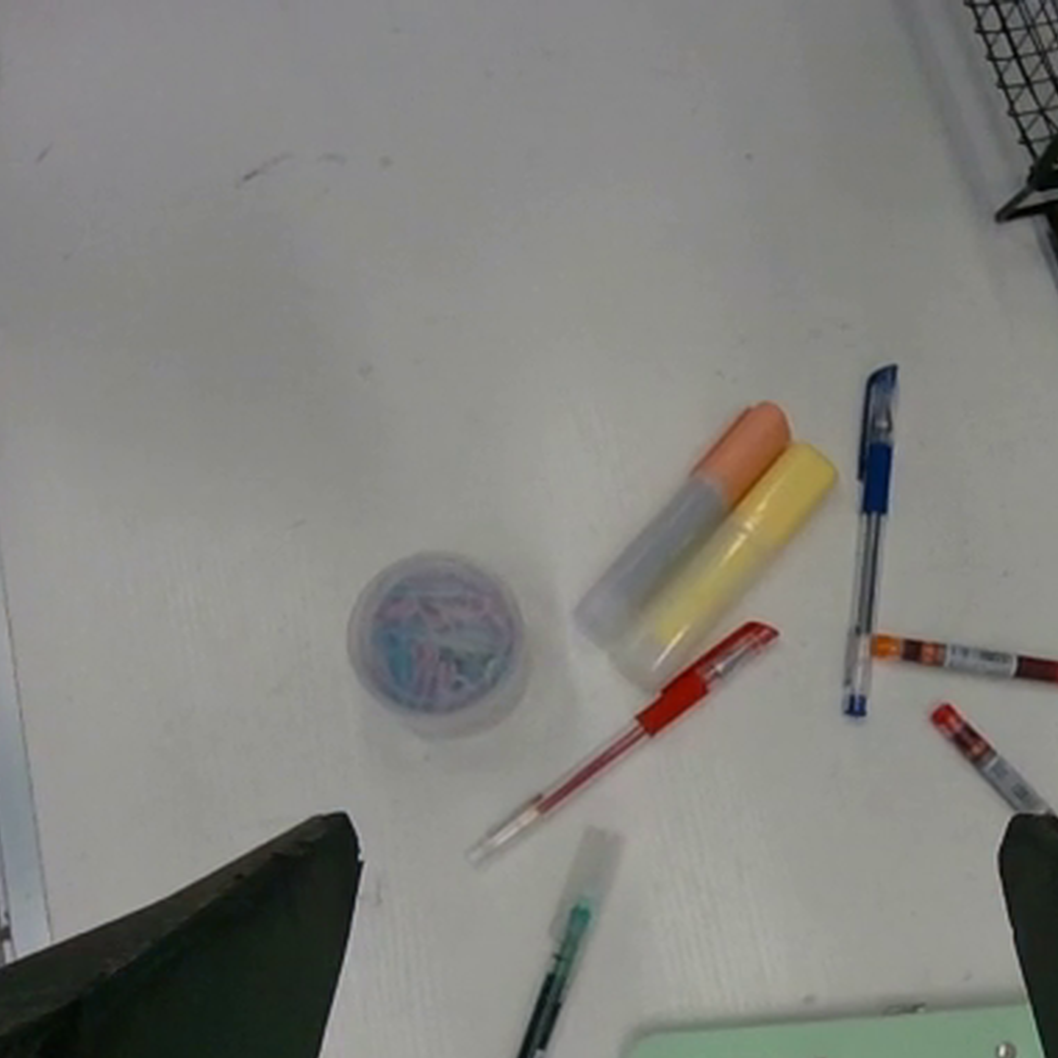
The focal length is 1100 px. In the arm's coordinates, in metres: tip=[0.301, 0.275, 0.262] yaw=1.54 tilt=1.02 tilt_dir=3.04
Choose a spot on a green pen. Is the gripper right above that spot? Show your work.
Green pen: pixel (595, 862)
Spot straight below the gripper: (598, 860)
Gap right in the image ~ -0.001 m
Gap up in the image ~ 0.000 m
Image right, in the arm's axes = (cos(yaw), sin(yaw)) = (cos(1.54), sin(1.54)) = (0.031, 1.000)
Image up, in the arm's axes = (-sin(yaw), cos(yaw)) = (-1.000, 0.031)
Move = gap right * image right + gap up * image up = -0.001 * (0.031, 1.000) + 0.000 * (-1.000, 0.031) = (0.000, -0.001) m
New position = tip + move = (0.301, 0.275) + (0.000, -0.001) = (0.301, 0.274) m
Length of the move = sqrt(0.000**2 + (-0.001)**2) = 0.001 m
Lined up (within 0.02 m)? 0.001 < 0.02, so yes
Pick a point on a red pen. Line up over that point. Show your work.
Red pen: pixel (748, 640)
Spot straight below the gripper: (598, 860)
Gap right in the image ~ 0.058 m
Gap up in the image ~ 0.086 m
Image right, in the arm's axes = (cos(yaw), sin(yaw)) = (cos(1.54), sin(1.54)) = (0.031, 1.000)
Image up, in the arm's axes = (-sin(yaw), cos(yaw)) = (-1.000, 0.031)
Move = gap right * image right + gap up * image up = 0.058 * (0.031, 1.000) + 0.086 * (-1.000, 0.031) = (-0.084, 0.061) m
New position = tip + move = (0.301, 0.275) + (-0.084, 0.061) = (0.217, 0.336) m
Length of the move = sqrt((-0.084)**2 + 0.061**2) = 0.104 m
Lined up before moving (within 0.02 m)? 0.104 >= 0.02, so no
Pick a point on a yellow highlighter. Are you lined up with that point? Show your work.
Yellow highlighter: pixel (687, 609)
Spot straight below the gripper: (598, 860)
Gap right in the image ~ 0.033 m
Gap up in the image ~ 0.096 m
Image right, in the arm's axes = (cos(yaw), sin(yaw)) = (cos(1.54), sin(1.54)) = (0.031, 1.000)
Image up, in the arm's axes = (-sin(yaw), cos(yaw)) = (-1.000, 0.031)
Move = gap right * image right + gap up * image up = 0.033 * (0.031, 1.000) + 0.096 * (-1.000, 0.031) = (-0.095, 0.036) m
New position = tip + move = (0.301, 0.275) + (-0.095, 0.036) = (0.206, 0.311) m
Length of the move = sqrt((-0.095)**2 + 0.036**2) = 0.102 m
Lined up (within 0.02 m)? 0.102 >= 0.02, so no
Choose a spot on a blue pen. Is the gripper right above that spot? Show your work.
Blue pen: pixel (878, 401)
Spot straight below the gripper: (598, 860)
Gap right in the image ~ 0.114 m
Gap up in the image ~ 0.188 m
Image right, in the arm's axes = (cos(yaw), sin(yaw)) = (cos(1.54), sin(1.54)) = (0.031, 1.000)
Image up, in the arm's axes = (-sin(yaw), cos(yaw)) = (-1.000, 0.031)
Move = gap right * image right + gap up * image up = 0.114 * (0.031, 1.000) + 0.188 * (-1.000, 0.031) = (-0.184, 0.120) m
New position = tip + move = (0.301, 0.275) + (-0.184, 0.120) = (0.117, 0.395) m
Length of the move = sqrt((-0.184)**2 + 0.120**2) = 0.220 m
Lined up (within 0.02 m)? 0.220 >= 0.02, so no
